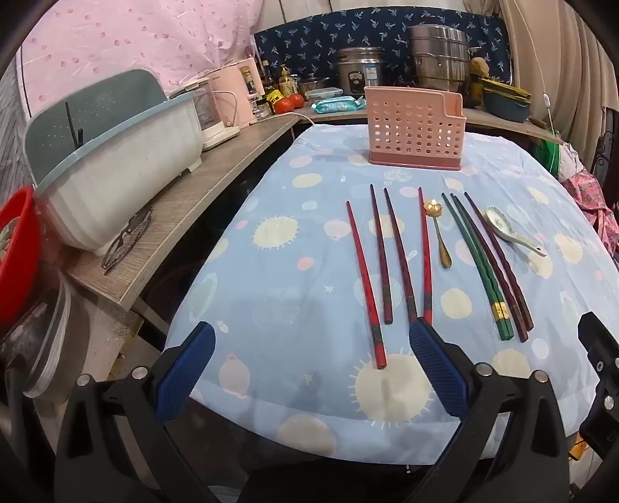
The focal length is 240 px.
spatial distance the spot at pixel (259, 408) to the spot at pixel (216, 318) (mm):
109
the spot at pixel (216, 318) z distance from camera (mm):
238
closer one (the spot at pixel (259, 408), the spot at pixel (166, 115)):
spot at pixel (259, 408)
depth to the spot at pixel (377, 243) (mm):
274
